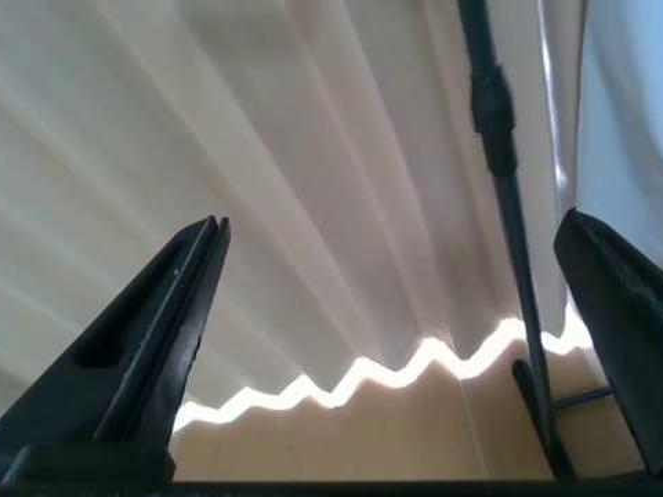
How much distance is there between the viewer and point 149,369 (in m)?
0.110

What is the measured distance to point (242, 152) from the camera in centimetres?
67.8

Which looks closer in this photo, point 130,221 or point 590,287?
point 590,287

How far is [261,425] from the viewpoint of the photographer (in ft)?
4.077

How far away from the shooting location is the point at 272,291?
94.4cm

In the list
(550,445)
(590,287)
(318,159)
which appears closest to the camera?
(590,287)

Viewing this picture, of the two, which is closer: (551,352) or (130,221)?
(130,221)

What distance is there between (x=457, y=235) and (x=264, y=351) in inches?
20.73

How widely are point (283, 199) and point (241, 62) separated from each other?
224 millimetres

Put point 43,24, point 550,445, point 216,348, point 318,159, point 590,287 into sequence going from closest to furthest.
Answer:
point 590,287 → point 43,24 → point 318,159 → point 550,445 → point 216,348

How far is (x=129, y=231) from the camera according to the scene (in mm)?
798

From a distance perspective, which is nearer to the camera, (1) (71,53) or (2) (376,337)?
(1) (71,53)

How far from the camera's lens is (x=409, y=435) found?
1056mm

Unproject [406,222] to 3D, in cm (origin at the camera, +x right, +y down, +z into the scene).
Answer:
(13.3, -4.6, 80.3)

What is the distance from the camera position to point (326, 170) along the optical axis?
0.722 meters

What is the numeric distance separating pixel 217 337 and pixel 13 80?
0.616 metres

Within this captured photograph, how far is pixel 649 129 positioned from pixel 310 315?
0.722 meters

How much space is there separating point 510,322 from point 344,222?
543 mm

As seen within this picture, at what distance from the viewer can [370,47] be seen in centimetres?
56.9

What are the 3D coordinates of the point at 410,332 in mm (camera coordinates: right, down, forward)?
(190, 199, 1086)

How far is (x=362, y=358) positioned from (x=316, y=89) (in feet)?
2.450

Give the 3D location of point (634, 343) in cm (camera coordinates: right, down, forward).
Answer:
(8.0, 2.5, 11.6)

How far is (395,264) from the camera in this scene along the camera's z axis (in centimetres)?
92.3
